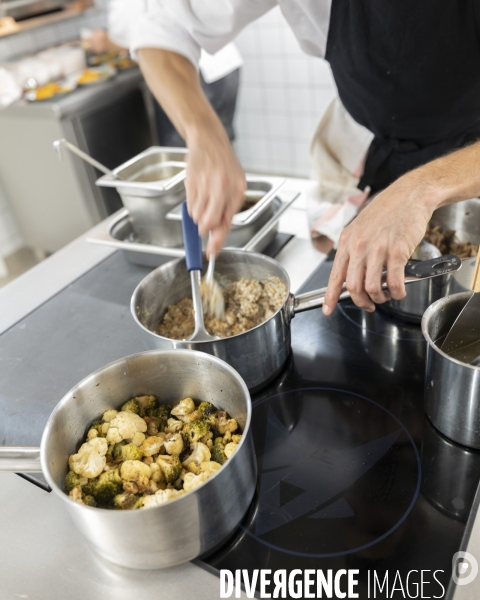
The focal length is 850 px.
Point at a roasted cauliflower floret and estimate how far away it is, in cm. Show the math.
Location: (161, 497)
Edge pixels: (143, 503), (183, 491)
Size in the image = sqrt((183 - 143)^2 + (503 - 491)^2) = 42 px
Actual size: about 4.2 cm
Depth = focal length * actual size / size in the image = 850 * 4.2 / 42 = 85.0 cm
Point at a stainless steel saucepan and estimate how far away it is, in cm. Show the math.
Location: (265, 336)
Edge pixels: (136, 321), (460, 264)
Size in the image = sqrt((460 - 136)^2 + (321 - 264)^2) = 329 px
Actual size: about 40.3 cm
Depth = focal length * actual size / size in the image = 850 * 40.3 / 329 = 104.1 cm
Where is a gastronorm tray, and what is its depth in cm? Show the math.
Location: (151, 253)
Edge pixels: (87, 241), (277, 223)
Size in the image = sqrt((277 - 87)^2 + (241 - 223)^2) = 191 px
Actual size: about 29.5 cm
Depth = focal length * actual size / size in the image = 850 * 29.5 / 191 = 131.3 cm
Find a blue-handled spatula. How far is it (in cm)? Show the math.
Location: (195, 274)
Edge pixels: (185, 202), (202, 341)
Size in the image = sqrt((202 - 185)^2 + (341 - 202)^2) = 140 px
Actual size: about 18.4 cm
Depth = focal length * actual size / size in the image = 850 * 18.4 / 140 = 111.7 cm
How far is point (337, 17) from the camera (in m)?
1.204
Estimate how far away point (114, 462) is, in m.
0.922
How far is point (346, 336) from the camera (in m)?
1.104
